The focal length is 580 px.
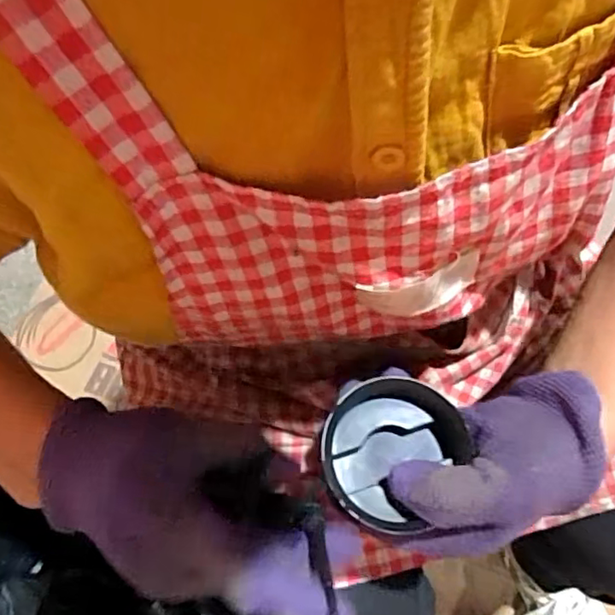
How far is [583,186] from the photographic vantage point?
0.265 m

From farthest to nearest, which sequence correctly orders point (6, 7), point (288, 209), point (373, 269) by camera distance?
point (373, 269) > point (288, 209) > point (6, 7)

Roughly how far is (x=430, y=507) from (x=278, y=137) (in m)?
0.180

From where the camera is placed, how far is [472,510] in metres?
0.266

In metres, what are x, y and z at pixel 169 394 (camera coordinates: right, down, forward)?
(-0.109, 0.068, 0.459)

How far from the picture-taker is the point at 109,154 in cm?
21.0

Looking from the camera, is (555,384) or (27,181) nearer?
(27,181)

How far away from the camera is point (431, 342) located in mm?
392

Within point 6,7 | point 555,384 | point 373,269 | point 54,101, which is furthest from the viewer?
point 555,384

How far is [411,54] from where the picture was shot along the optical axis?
0.615 feet

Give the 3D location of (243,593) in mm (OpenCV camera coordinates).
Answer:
(-26, 113, 231)

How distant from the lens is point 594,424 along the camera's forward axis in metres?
0.282

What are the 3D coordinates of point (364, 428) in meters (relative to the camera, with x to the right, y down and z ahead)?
(0.031, 0.065, 0.313)

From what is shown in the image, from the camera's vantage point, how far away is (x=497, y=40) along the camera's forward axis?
20.8 centimetres

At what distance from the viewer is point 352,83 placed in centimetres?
19.4

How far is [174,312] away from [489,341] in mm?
215

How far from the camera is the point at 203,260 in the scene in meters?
0.266

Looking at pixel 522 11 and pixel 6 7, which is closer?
pixel 6 7

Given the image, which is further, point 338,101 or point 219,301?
point 219,301

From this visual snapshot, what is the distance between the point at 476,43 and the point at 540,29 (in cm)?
2.5

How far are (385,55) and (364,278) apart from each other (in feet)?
0.344

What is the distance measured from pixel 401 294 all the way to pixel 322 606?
0.138 meters

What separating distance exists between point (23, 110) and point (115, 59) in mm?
34
